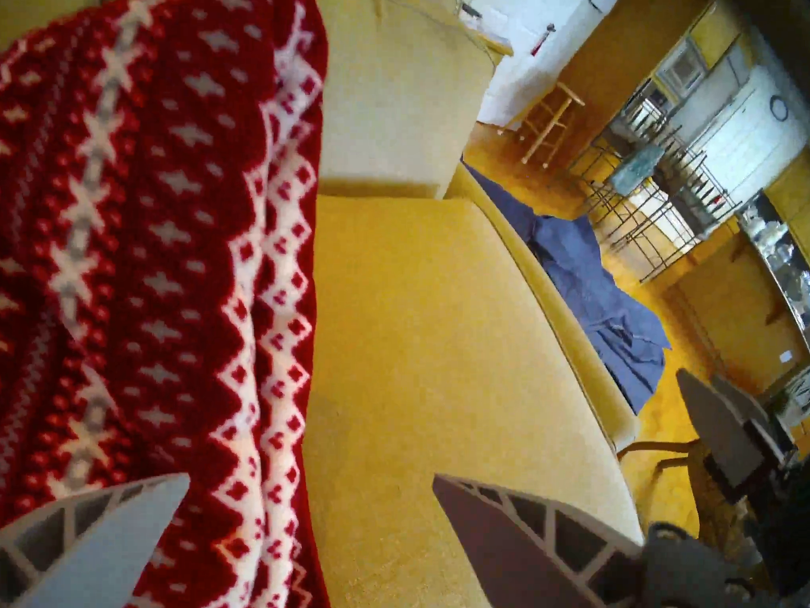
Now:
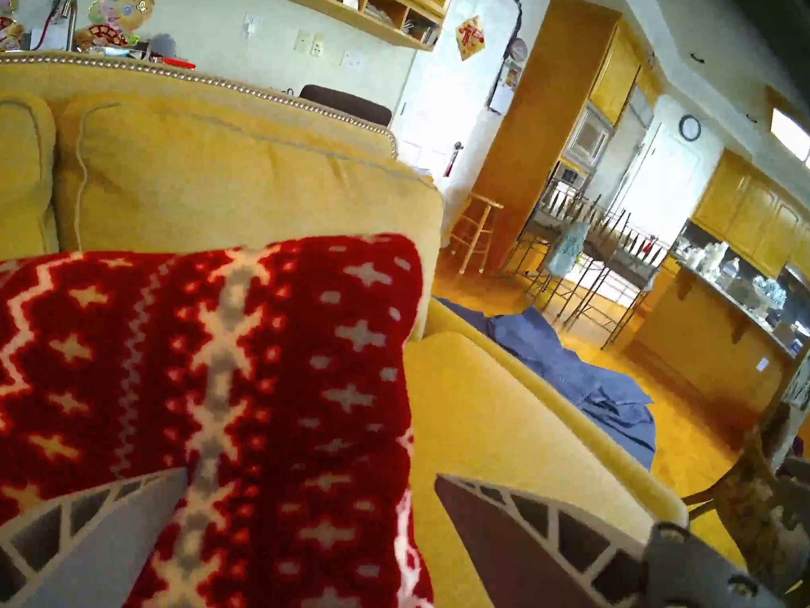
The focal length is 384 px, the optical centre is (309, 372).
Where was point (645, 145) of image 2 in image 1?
[738, 101]
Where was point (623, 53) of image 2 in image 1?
[728, 9]
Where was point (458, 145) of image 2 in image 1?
[551, 27]
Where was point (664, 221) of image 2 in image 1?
[737, 180]
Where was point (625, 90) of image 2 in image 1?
[725, 43]
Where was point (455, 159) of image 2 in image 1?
[545, 40]
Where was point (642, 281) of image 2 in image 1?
[699, 227]
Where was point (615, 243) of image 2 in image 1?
[685, 180]
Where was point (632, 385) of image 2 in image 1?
[657, 326]
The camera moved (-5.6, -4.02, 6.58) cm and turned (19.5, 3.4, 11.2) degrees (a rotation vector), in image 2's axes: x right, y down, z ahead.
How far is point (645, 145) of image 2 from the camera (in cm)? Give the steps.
Same point in image 1: (738, 101)
Lens distortion: too large to triangulate
Depth: about 327.2 cm
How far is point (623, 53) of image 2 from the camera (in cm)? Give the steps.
Same point in image 1: (728, 9)
Lens distortion: too large to triangulate
Depth: about 220.2 cm
